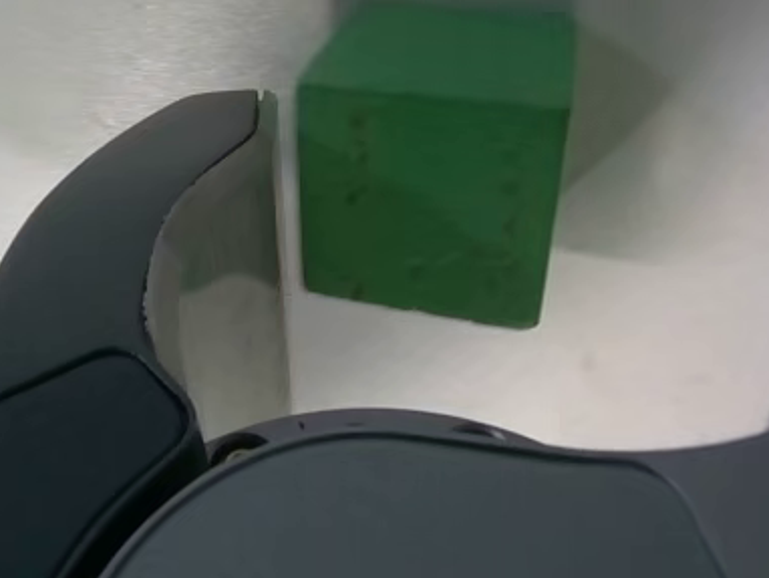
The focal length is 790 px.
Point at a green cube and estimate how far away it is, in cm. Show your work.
Pixel: (433, 111)
Opposite edges: (298, 139), (559, 173)
Span in pixels = √((559 - 298)² + (173 - 139)²) = 263 px
Actual span ≈ 3.5 cm
Depth = focal length · actual span / span in pixels = 790 · 3.5 / 263 = 10.5 cm
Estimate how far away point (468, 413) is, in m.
0.190
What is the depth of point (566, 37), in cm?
12.6
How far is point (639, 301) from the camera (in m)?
0.159
